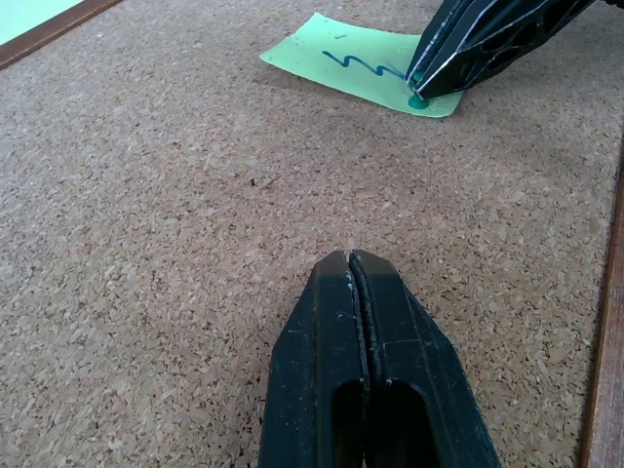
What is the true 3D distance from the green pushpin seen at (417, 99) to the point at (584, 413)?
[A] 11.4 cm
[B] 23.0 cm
[A] 11.4 cm
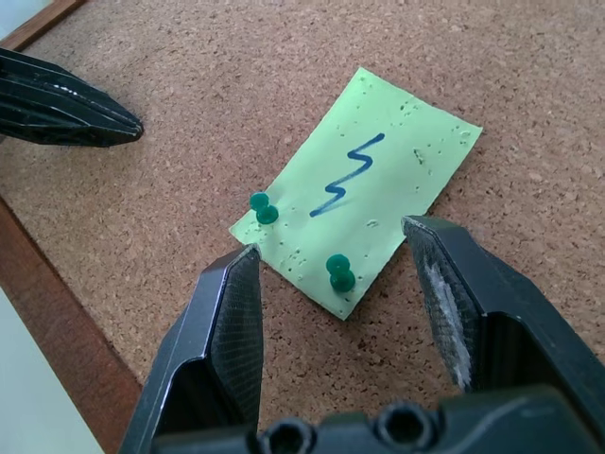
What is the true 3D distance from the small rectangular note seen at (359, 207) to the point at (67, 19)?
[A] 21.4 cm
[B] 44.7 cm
[A] 21.4 cm
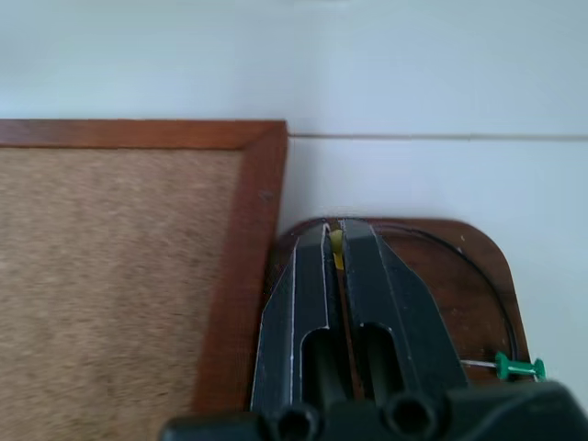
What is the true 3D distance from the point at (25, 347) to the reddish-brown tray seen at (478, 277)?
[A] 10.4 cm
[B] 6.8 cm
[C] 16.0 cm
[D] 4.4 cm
[C] 16.0 cm
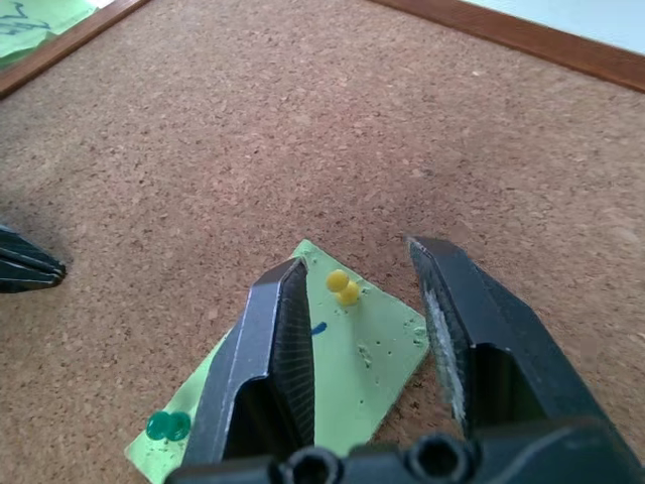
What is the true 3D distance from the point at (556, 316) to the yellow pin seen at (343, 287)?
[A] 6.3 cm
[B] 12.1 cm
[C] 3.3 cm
[A] 6.3 cm
